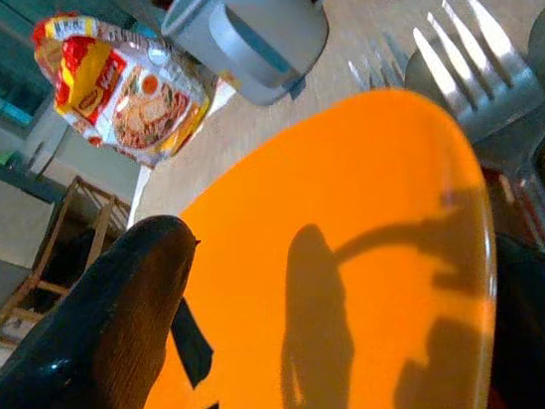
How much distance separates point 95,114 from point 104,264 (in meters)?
0.34

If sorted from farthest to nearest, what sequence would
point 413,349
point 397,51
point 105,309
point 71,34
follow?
point 71,34, point 397,51, point 413,349, point 105,309

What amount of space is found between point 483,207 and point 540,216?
1.68 inches

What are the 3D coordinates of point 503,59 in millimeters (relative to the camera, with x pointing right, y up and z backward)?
(78, 49, -133)

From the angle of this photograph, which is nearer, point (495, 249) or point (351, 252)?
point (495, 249)

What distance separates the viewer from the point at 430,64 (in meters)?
0.15

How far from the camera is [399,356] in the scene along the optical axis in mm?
87

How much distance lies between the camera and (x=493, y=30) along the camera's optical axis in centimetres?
14.6

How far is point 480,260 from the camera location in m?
0.07

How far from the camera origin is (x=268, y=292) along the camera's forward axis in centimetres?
14.2

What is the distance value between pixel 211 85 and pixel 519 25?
11.81 inches

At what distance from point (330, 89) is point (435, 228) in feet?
0.52

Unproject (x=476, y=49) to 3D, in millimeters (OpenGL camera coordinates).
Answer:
(75, 57, -145)

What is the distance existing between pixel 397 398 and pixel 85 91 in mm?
360

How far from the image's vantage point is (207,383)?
15.0cm

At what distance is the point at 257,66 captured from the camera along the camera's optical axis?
0.745 feet

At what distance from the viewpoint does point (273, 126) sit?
0.872ft

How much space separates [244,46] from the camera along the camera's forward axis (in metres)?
0.22

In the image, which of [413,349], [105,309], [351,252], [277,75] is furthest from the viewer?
[277,75]

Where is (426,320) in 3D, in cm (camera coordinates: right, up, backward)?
(3.3, -2.5, -8.4)

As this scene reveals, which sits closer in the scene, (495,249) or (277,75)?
(495,249)

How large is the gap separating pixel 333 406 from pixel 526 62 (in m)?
0.12

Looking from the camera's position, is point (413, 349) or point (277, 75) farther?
point (277, 75)
